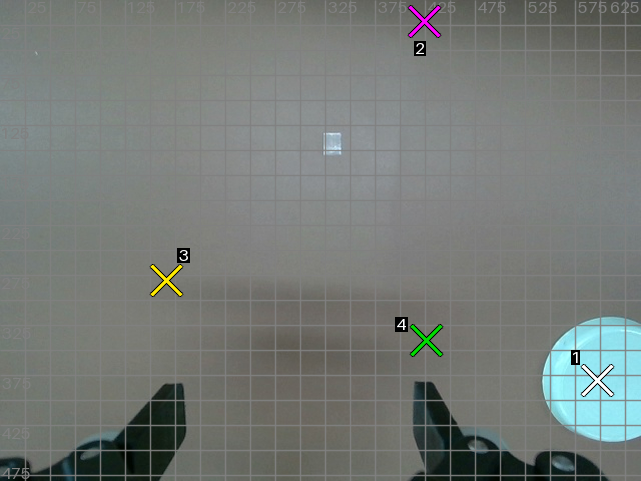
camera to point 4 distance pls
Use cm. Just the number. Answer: 54.9
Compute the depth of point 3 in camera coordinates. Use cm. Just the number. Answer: 55.1
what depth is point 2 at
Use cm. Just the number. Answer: 51.2
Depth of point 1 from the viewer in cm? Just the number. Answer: 53.1
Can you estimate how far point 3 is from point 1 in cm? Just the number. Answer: 61.7
